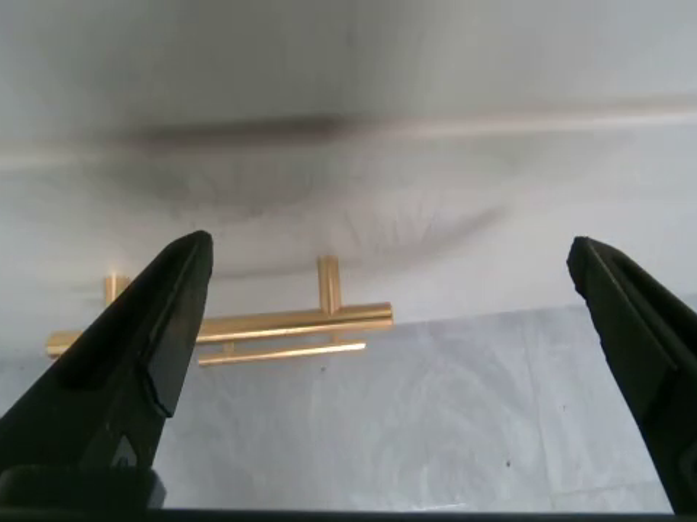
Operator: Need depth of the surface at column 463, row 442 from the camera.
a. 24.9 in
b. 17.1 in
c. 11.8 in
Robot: a. 24.9 in
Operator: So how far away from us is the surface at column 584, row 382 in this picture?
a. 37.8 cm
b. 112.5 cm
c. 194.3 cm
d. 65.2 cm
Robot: d. 65.2 cm
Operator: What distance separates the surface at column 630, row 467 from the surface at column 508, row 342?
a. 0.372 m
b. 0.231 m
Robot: b. 0.231 m
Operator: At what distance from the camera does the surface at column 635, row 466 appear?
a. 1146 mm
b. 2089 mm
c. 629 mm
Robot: c. 629 mm
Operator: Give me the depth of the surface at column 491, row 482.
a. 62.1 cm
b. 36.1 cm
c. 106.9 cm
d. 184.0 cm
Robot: a. 62.1 cm
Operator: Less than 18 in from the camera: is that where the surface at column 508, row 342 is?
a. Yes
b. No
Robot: b. No
